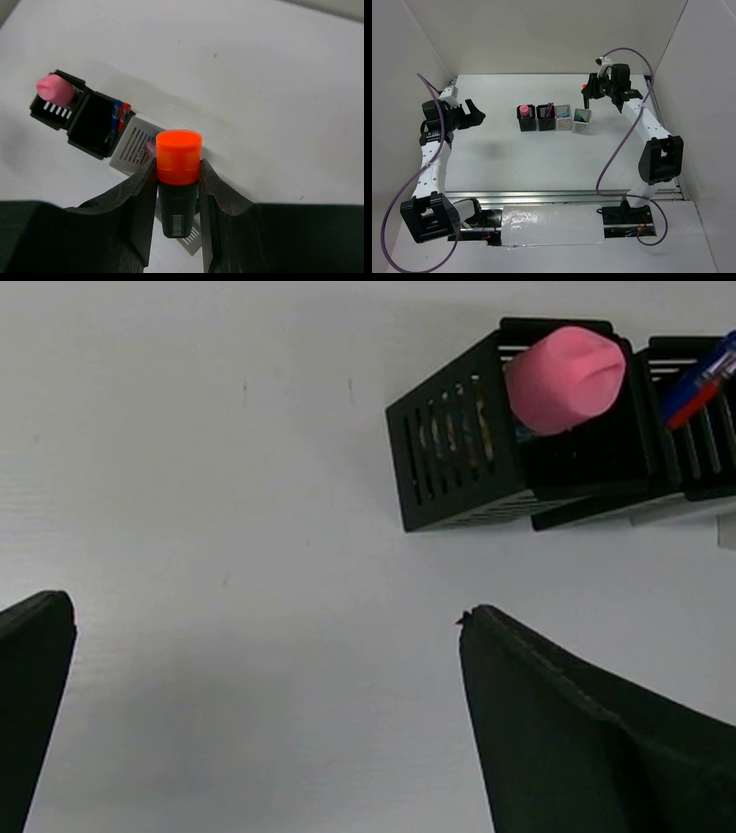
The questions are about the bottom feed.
Q: Tell me the distance from the viewpoint to the pink marker seen at column 566, row 377.
A. 31.1 cm B. 48.2 cm
A: A
Q: How big is the depth gap between the surface at column 471, row 305 and the surface at column 161, row 460?
A. 10.6 cm B. 21.9 cm C. 45.2 cm
A: A
Q: how far past the surface at column 179, row 673 is the surface at column 634, row 617, depth-wise
A. 13.9 cm B. 29.7 cm C. 20.3 cm
A: A
Q: Measure the straight-line distance from the surface at column 121, row 380 to the pink marker seen at column 566, row 377.
A. 21.1 cm B. 14.7 cm C. 10.2 cm D. 7.1 cm
A: A
Q: Depth reading at the surface at column 254, row 806?
A. 60.2 cm B. 34.8 cm C. 20.1 cm D. 104.1 cm
A: B
Q: How far back from the lens is the surface at column 121, row 380?
A. 34.8 cm B. 16.6 cm C. 73.0 cm D. 7.9 cm
A: A
Q: Let me know the depth of the surface at column 121, row 545.
A. 33.7 cm B. 53.9 cm
A: A
